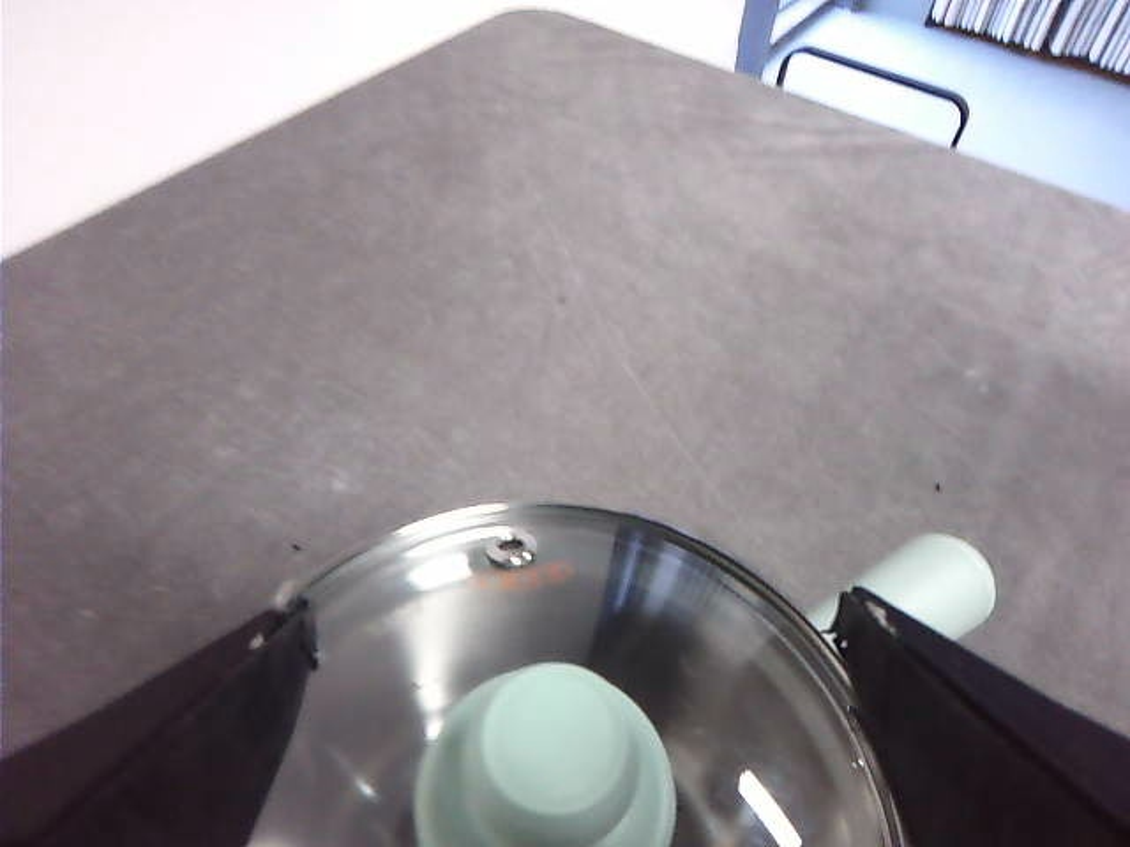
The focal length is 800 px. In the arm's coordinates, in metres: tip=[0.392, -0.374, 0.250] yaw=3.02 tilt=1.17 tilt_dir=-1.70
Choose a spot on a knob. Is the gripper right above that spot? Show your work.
Knob: pixel (544, 763)
Where the gripper would land: (581, 702)
Error right in the picture ≈ -0.006 m
Error up in the picture ≈ -0.010 m
Picture right, in the arm's axes = (cos(yaw), sin(yaw)) = (cos(3.02), sin(3.02)) = (-0.993, 0.121)
Picture up, in the arm's axes = (-sin(yaw), cos(yaw)) = (-0.121, -0.993)
Move = error right · picture right + error up · picture up = -0.006 · (-0.993, 0.121) + (-0.010) · (-0.121, -0.993) = (0.007, 0.009) m
New position = tip + move = (0.392, -0.374) + (0.007, 0.009) = (0.399, -0.365) m
Length of the move = √(0.007² + 0.009²) = 0.011 m
Lined up (within 0.02 m)? 0.011 < 0.02, so yes
